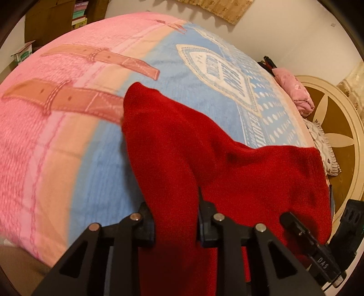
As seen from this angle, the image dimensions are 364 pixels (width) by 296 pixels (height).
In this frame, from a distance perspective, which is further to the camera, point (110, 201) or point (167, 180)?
point (110, 201)

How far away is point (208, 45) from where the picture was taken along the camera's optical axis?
20.62 inches

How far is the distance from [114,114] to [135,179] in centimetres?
8.8

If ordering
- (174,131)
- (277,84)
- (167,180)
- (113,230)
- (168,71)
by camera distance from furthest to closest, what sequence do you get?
(277,84), (168,71), (174,131), (167,180), (113,230)

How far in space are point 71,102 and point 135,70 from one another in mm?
133

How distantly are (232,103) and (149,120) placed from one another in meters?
0.293

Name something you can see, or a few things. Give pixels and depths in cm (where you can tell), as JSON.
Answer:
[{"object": "round headboard", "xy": [336, 127]}, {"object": "red knit pants", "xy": [204, 155], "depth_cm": 12.3}]

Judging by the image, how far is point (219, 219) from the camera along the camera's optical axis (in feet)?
0.245

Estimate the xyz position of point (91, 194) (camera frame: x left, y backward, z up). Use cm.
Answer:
(8.9, -12.0, -4.0)

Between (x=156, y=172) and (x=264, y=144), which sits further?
(x=264, y=144)

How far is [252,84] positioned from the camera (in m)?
0.496

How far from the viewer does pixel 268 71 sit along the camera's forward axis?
136.7cm

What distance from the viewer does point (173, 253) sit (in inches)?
2.89

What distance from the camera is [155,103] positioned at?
0.125m

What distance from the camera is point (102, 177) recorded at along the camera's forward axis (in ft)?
0.428

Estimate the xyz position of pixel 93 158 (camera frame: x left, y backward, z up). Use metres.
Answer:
(0.092, -0.132, -0.003)

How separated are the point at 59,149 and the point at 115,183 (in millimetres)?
79

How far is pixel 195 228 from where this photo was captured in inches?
3.17
